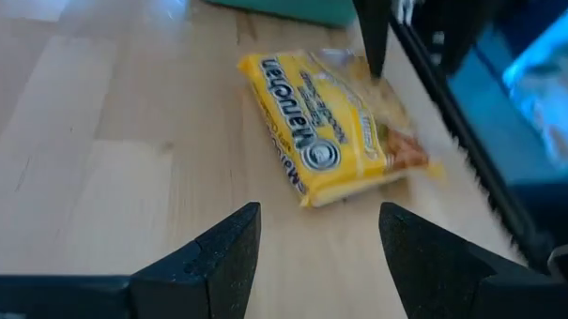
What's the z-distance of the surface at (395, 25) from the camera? ~371 mm.
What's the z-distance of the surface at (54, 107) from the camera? ~197 mm.
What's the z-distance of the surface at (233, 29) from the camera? ~288 mm.
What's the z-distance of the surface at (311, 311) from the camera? ~160 mm.
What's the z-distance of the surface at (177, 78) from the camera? ~236 mm.
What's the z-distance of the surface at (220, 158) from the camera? ~203 mm.
